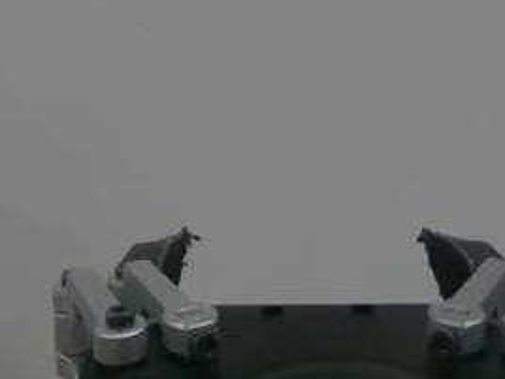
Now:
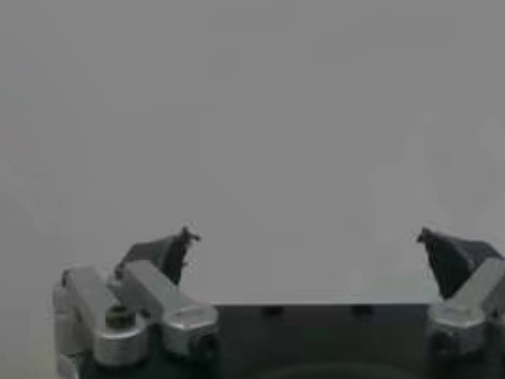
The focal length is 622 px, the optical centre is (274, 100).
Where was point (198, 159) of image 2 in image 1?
[259, 222]
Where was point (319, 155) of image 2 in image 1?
[379, 226]
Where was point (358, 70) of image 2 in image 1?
[422, 144]
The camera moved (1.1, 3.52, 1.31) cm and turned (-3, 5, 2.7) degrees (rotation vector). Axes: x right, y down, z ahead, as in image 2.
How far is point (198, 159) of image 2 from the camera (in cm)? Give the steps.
Match in image 1: (259, 222)
Lens distortion: small
Without the rotation = (259, 222) rotated by (3, -5, -2.7) degrees = (210, 191)
Disparity in y = 191 - 159 = 32 px
Pixels from centre = 191 - 100 = 91 px
Depth = (focal length * move down - pixels from centre * move ahead) / disparity = (622 * 3.52 - 91 * 1.31) / 32 = (2189.44 - 119.21) / 32 = 2070.23 / 32 = 64.7 cm
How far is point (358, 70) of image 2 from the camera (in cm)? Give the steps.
Match in image 1: (422, 144)
Lens distortion: small
Without the rotation = (422, 144) rotated by (3, -5, -2.7) degrees = (367, 105)
Disparity in y = 105 - 70 = 35 px
Pixels from centre = 105 - 100 = 5 px
Depth = (focal length * move down - pixels from centre * move ahead) / disparity = (622 * 3.52 - 5 * 1.31) / 35 = (2189.44 - 6.55) / 35 = 2182.89 / 35 = 62.4 cm
